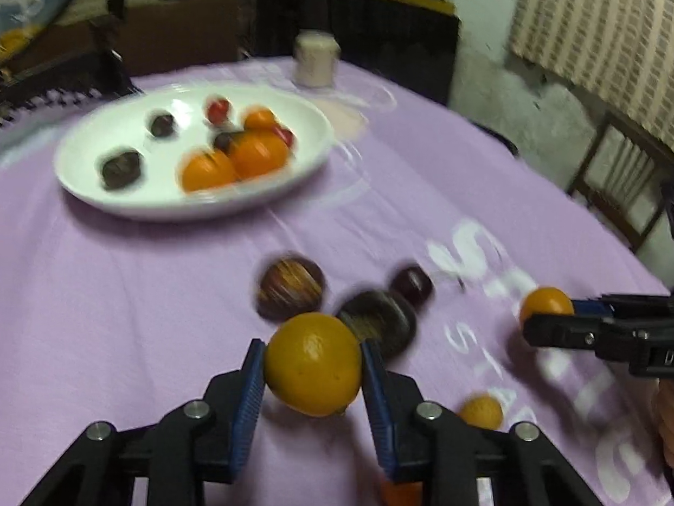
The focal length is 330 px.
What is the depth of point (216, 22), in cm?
88.2
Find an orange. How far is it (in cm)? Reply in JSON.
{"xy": [312, 359], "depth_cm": 10.0}
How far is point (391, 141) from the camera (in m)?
0.349
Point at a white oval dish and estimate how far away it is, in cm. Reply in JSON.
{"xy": [114, 129], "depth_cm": 29.2}
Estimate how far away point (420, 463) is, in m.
0.061
